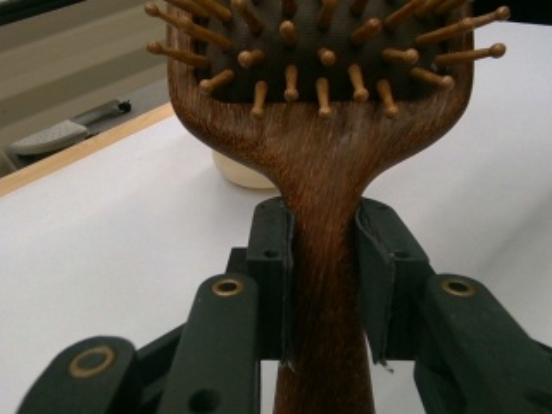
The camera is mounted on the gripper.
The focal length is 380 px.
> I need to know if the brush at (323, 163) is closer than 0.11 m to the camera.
Yes
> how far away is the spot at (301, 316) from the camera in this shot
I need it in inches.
3 in
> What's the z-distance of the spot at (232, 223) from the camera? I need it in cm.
28 cm
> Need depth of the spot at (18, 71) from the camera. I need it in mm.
1171 mm
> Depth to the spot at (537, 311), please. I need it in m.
0.18 m
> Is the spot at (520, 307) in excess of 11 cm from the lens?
Yes
